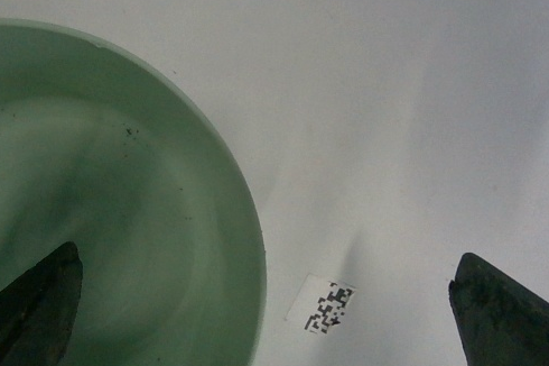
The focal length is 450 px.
The gripper is lined up with the small code sticker at (326, 304) once it moves two centimetres right and five centimetres down.
The arm's lateral step to align the jaws with the bowl at (29, 217) is seven centimetres left.
The remaining forward travel before the fingers are even with the small code sticker at (326, 304) is three centimetres.
